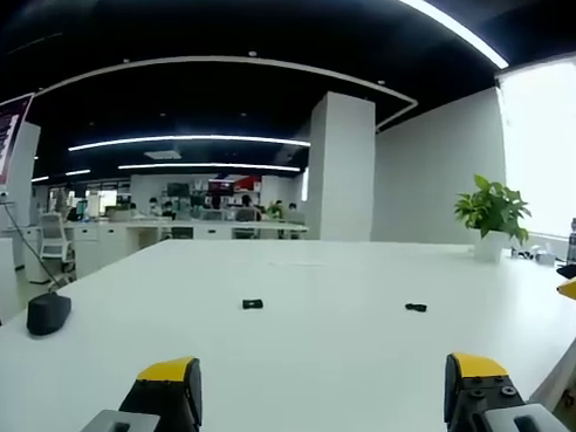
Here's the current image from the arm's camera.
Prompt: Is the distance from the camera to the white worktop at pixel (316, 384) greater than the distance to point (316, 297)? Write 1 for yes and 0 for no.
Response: 0

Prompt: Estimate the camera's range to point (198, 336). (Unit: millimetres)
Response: 236 mm

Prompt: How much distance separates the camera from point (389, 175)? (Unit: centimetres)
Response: 387 cm

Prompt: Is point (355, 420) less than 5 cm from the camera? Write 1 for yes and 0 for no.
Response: 0

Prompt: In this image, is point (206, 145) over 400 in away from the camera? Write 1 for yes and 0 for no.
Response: 0

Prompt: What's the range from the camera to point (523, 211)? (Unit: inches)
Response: 28 in

